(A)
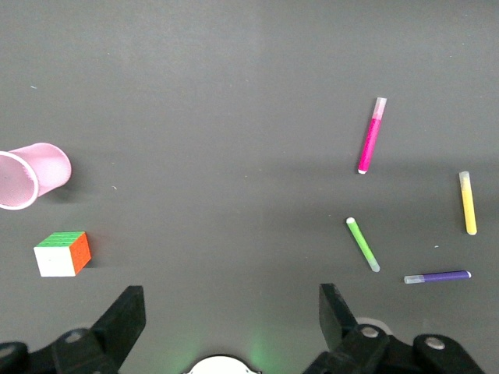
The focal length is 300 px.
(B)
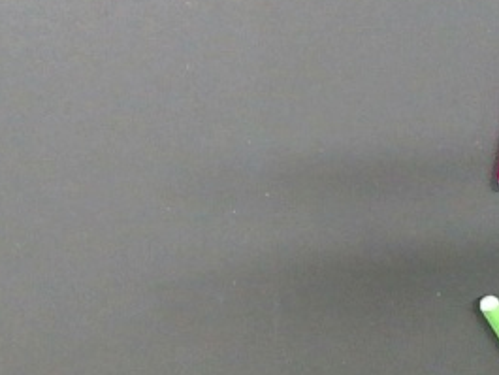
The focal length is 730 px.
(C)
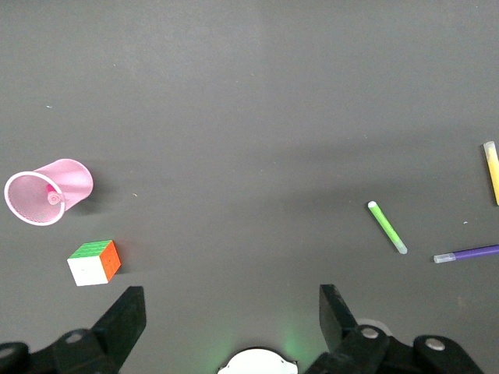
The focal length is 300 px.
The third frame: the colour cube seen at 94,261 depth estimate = 545 mm
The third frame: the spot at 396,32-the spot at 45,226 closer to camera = the spot at 396,32
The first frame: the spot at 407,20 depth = 466 mm
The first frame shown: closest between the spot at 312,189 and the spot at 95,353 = the spot at 95,353
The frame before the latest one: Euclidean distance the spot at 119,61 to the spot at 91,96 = 34 mm
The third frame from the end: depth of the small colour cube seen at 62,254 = 523 mm
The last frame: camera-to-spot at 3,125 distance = 521 mm
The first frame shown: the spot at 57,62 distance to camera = 479 mm
